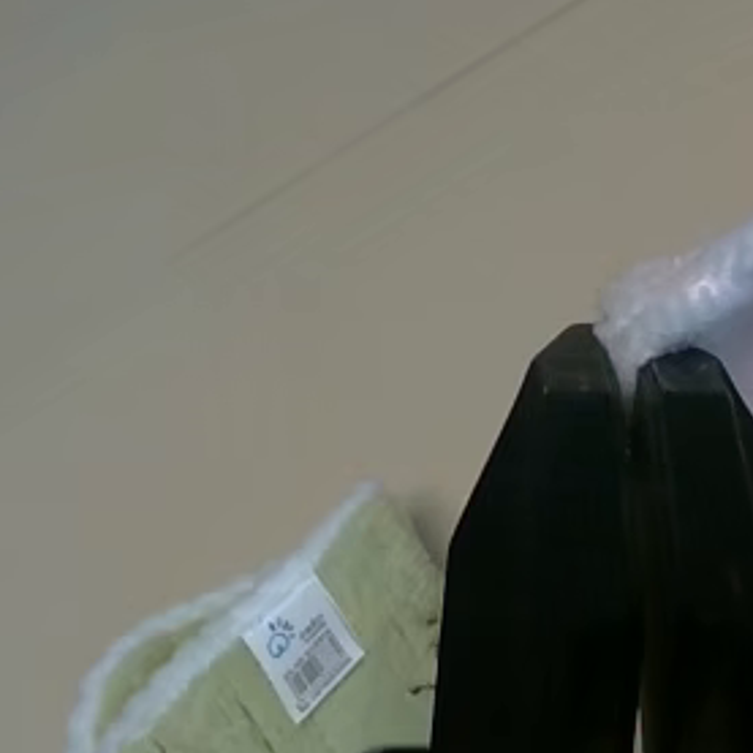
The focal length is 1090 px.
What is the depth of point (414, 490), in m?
0.343
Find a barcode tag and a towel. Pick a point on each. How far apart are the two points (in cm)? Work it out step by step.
Barcode tag: pixel (305, 645), depth: about 27.8 cm
Towel: pixel (221, 721), depth: about 27.5 cm
Difference across the image: about 2.8 cm
Depth difference = 27.8 - 27.5 = 0.3 cm
Distance = sqrt(difference across the image^2 + depth difference^2) = sqrt(2.8^2 + 0.3^2) = 2.8 cm
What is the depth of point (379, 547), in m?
0.287
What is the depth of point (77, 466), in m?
0.404
